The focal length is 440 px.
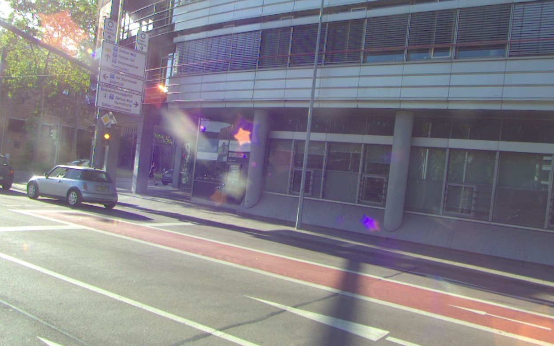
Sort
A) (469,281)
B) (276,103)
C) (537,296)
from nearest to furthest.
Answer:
(537,296), (469,281), (276,103)

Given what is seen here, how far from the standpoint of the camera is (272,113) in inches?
733

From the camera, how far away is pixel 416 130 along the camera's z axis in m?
15.2

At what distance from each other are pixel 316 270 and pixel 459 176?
795 centimetres

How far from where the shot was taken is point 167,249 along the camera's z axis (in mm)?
9152

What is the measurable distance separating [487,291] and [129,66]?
1771 centimetres

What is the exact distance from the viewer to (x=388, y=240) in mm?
14451

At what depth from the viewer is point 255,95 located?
17.6 metres

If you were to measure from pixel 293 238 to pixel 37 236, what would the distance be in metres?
7.11

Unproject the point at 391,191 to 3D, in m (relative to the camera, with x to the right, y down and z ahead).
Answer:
(3.86, 0.61, 14.66)

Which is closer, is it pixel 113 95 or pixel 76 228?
pixel 76 228

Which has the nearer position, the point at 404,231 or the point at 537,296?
the point at 537,296

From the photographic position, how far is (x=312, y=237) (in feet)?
45.3

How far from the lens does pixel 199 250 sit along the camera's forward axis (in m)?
9.53

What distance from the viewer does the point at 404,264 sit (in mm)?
11204

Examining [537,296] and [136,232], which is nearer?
[537,296]

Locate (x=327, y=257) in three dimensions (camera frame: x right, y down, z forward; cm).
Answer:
(127, 203, 1089)

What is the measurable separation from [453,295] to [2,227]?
9110mm

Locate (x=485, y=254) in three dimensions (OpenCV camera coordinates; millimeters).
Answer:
(6183, 2344, 12856)

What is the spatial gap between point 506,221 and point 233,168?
11.9 metres

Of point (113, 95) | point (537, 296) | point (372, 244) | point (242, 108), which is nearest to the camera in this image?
point (537, 296)

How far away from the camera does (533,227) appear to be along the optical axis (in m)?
13.0

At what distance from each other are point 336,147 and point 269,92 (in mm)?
3294
